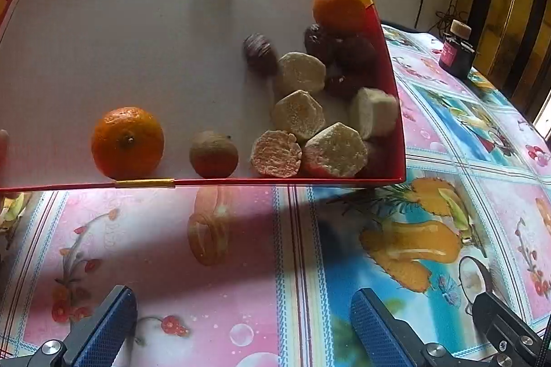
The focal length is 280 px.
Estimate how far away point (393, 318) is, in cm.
8.3
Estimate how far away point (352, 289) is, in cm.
11.9
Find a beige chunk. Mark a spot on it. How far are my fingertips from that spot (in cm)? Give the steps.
Where the fingertips would meet: at (243, 291), depth ≈ 13.1 cm
Beige chunk: at (275, 151), depth ≈ 11.9 cm
Ahead = object depth - fingertip depth = 11.9 - 13.1 = -1.2 cm
Right of the fingertips ≈ 1.4 cm
Down from the fingertips ≈ -6.4 cm
Total distance = √(ahead² + right² + down²) = √((-1.2)² + 1.4² + (-6.4)²) = 6.7 cm
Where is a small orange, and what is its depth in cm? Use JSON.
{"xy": [341, 16], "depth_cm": 11.2}
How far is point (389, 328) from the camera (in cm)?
7.9
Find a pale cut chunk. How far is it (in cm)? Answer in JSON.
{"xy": [298, 114], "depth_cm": 12.0}
